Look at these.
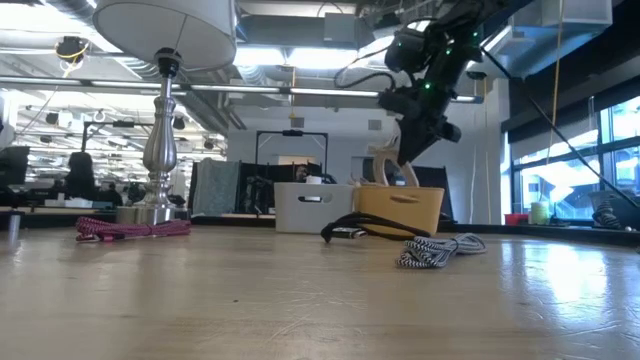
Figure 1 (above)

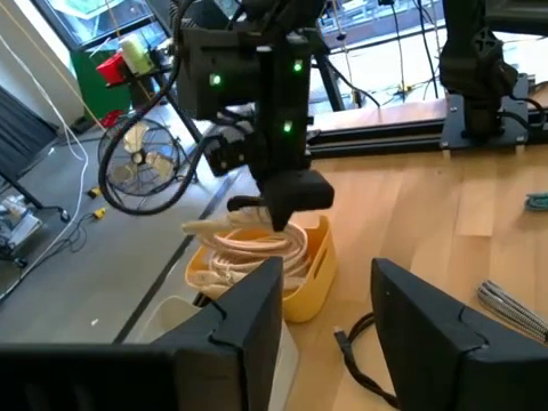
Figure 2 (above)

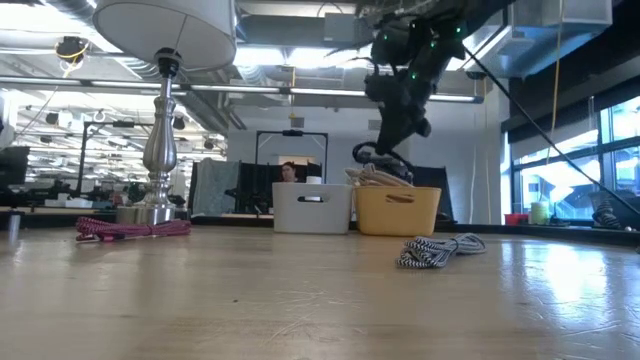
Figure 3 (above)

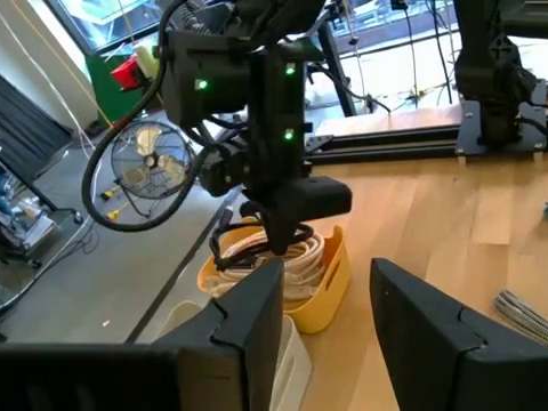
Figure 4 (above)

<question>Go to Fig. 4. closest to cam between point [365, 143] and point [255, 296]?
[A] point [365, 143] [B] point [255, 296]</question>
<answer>[B]</answer>
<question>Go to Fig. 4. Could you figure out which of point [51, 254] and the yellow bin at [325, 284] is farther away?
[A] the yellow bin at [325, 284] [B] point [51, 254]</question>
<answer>[B]</answer>
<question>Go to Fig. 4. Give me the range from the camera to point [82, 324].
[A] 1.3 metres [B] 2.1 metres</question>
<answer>[B]</answer>
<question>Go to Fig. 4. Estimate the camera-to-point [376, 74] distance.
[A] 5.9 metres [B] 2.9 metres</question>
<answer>[B]</answer>
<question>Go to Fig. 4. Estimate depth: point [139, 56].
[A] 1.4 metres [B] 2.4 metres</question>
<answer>[B]</answer>
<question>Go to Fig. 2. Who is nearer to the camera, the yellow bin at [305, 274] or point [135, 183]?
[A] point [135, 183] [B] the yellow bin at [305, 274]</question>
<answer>[B]</answer>
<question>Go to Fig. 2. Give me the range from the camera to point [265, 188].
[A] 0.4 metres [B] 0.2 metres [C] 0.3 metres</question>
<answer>[A]</answer>
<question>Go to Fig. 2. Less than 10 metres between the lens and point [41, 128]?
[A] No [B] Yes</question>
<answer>[B]</answer>
